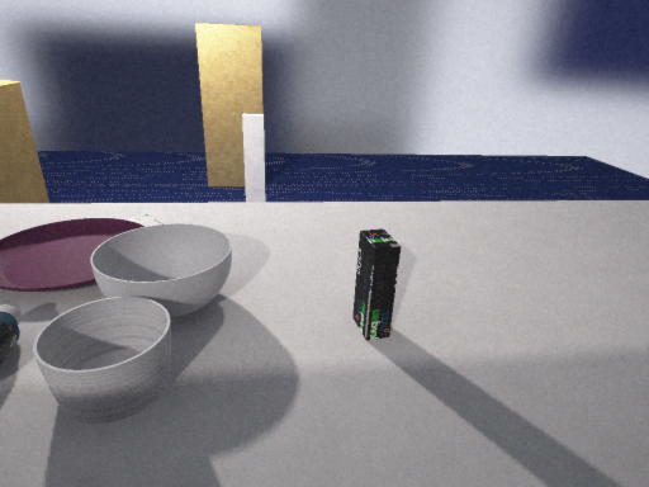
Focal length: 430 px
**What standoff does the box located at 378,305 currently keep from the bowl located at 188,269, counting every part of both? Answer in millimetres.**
158 millimeters

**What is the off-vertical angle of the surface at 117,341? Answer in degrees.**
9°

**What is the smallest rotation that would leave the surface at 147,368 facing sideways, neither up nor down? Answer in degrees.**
5°

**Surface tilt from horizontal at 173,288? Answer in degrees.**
87°

